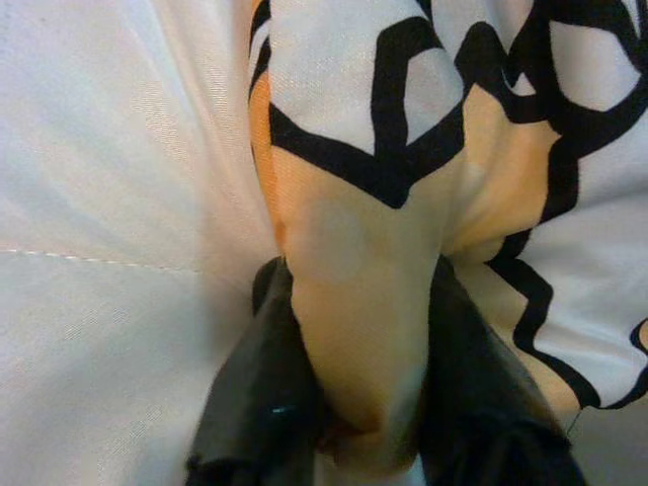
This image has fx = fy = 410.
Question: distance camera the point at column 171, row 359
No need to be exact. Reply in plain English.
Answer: 88 mm from the camera.

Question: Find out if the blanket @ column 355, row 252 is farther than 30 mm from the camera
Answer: Yes

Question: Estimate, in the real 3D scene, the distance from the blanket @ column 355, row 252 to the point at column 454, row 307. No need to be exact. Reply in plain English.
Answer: Estimated: 19 mm.

